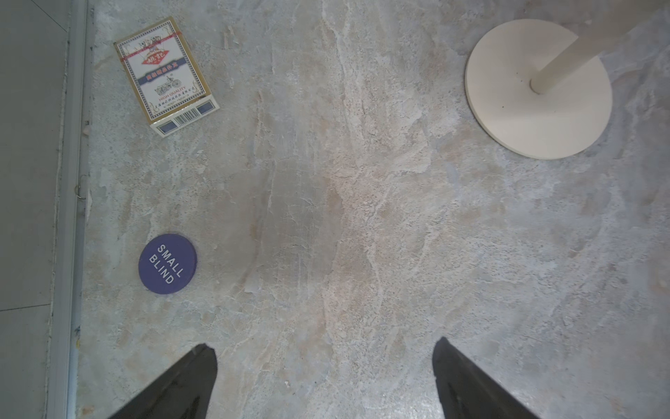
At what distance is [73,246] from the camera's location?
8.48 inches

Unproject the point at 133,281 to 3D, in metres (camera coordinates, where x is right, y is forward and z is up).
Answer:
(-0.161, 0.196, -0.048)

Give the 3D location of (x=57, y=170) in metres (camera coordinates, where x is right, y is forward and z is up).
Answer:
(-0.255, 0.222, 0.044)

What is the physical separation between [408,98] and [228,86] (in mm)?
175

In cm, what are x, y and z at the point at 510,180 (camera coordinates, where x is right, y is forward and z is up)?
(16.9, 21.4, 3.4)

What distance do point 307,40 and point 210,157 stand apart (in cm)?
14.6

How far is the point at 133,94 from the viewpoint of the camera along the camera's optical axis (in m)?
0.224

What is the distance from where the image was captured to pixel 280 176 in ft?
0.696

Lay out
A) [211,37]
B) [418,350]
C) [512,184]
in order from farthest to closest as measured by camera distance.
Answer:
[211,37], [512,184], [418,350]

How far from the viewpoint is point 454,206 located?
20.9 cm

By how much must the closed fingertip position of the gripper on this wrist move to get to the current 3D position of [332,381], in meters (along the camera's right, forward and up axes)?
(0.005, 0.090, -0.069)

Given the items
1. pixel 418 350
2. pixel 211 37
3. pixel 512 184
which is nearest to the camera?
pixel 418 350

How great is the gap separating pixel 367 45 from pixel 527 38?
16.4cm

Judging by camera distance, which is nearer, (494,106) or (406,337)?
(406,337)

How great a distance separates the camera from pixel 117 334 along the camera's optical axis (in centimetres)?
18.9

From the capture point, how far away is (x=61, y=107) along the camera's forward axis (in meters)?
0.232

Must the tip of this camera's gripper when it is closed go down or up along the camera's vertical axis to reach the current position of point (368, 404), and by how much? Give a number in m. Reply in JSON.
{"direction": "down", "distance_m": 0.085}

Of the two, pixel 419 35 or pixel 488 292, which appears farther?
pixel 419 35

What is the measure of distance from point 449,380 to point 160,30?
0.318m

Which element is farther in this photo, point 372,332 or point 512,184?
point 512,184

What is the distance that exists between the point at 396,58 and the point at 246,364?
29.4 cm

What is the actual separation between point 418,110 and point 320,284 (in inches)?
6.99

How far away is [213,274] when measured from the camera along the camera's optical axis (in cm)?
19.7

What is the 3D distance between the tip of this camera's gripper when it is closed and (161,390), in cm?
5.5

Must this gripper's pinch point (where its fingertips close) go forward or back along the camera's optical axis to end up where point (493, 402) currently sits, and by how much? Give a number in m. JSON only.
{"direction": "back", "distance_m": 0.035}

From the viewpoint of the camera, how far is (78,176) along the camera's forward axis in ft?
0.724

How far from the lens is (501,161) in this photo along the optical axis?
0.712 feet
